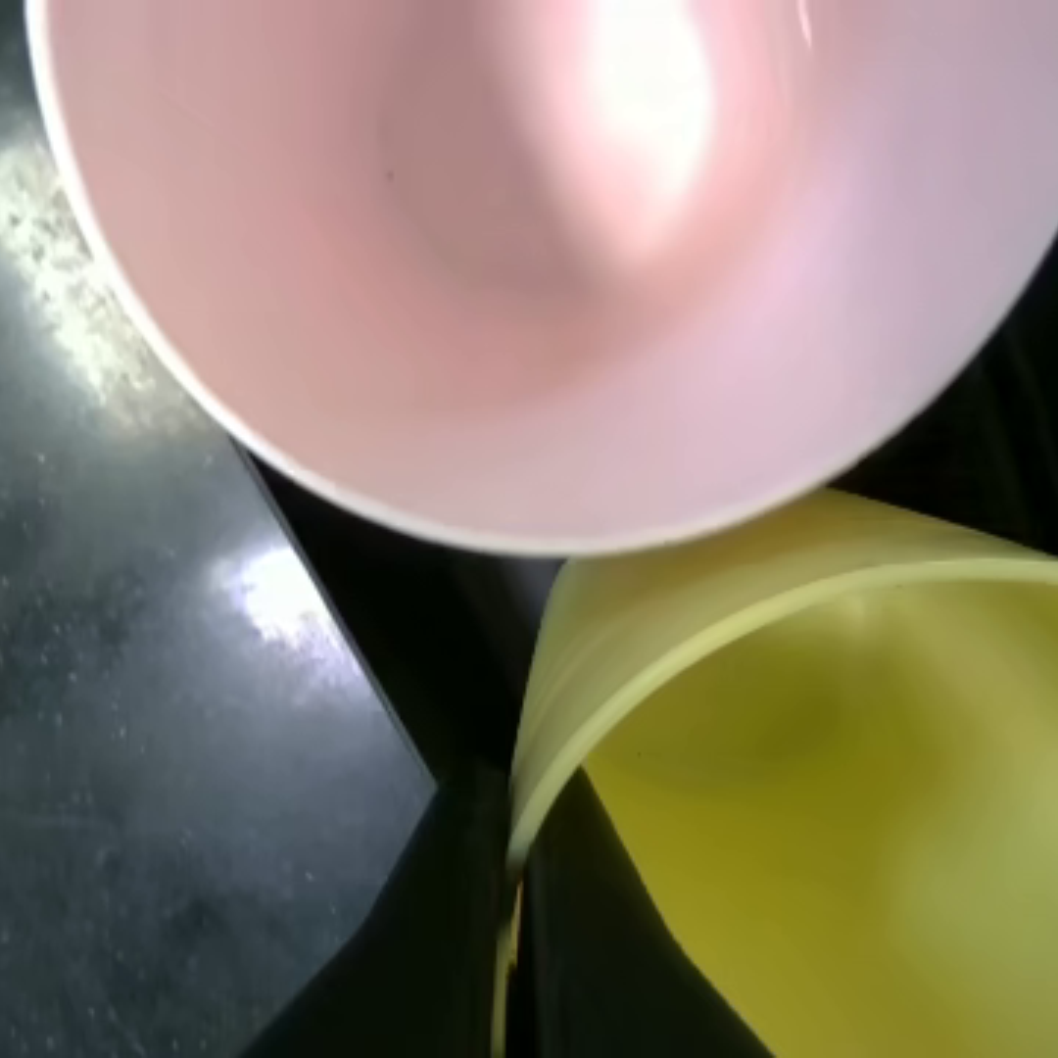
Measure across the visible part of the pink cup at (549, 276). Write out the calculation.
True size ≈ 6.3 cm
Edges: (116, 276), (1027, 276)
Size in pixels = 1027 − 116 = 911 px
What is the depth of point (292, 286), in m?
0.092
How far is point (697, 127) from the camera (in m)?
0.132
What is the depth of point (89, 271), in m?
0.155
